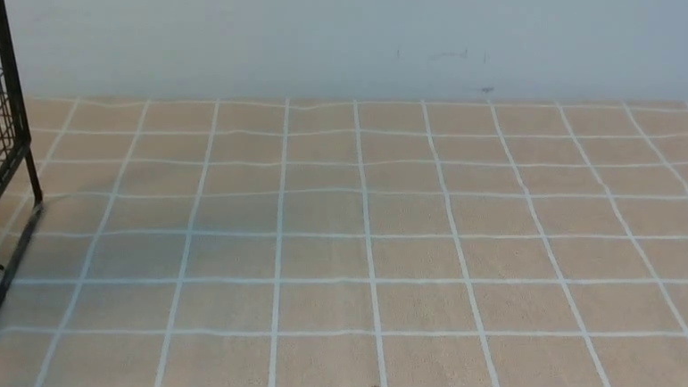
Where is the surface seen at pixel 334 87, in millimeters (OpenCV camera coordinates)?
(-7, -79, 609)

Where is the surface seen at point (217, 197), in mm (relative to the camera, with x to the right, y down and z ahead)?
(-75, 2, 482)

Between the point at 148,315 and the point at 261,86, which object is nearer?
the point at 148,315

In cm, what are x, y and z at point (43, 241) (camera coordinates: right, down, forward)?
(-16.3, 2.6, 43.6)

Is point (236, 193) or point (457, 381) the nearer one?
point (457, 381)

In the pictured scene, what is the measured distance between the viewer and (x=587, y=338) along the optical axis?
1.242 ft

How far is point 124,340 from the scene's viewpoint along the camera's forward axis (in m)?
0.369

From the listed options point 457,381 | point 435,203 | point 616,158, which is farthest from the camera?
point 616,158

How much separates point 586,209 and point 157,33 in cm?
31.8

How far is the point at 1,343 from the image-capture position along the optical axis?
36.5cm

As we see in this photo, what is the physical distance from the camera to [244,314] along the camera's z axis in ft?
1.270

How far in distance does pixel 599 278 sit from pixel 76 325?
26.3cm

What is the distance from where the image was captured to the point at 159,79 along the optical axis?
600 millimetres

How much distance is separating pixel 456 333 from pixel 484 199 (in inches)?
5.08

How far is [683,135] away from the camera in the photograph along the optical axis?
22.49 inches

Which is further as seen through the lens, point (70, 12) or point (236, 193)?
point (70, 12)

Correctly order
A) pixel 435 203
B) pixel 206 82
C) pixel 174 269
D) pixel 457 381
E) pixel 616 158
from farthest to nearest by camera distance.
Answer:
pixel 206 82 > pixel 616 158 > pixel 435 203 > pixel 174 269 > pixel 457 381

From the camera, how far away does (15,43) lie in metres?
0.580

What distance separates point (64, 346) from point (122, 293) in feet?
0.143

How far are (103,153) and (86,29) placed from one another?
4.21 inches

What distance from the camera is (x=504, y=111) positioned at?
60.1 cm

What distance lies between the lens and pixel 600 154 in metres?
0.543

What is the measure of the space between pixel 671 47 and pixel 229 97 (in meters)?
0.325
